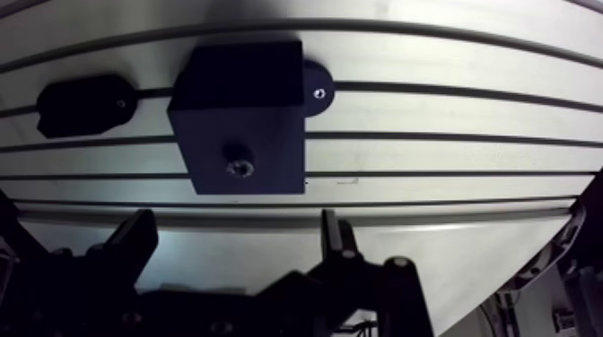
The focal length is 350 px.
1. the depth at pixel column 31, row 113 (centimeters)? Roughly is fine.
Close to 25 cm.
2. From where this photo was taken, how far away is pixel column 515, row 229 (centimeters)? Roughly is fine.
Roughly 39 cm.
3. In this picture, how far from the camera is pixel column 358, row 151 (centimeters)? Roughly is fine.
Its depth is about 30 cm.
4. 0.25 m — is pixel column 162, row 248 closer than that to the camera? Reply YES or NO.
NO
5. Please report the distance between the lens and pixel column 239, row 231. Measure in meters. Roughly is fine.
Roughly 0.38 m from the viewpoint.
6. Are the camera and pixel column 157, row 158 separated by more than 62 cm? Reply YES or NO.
NO
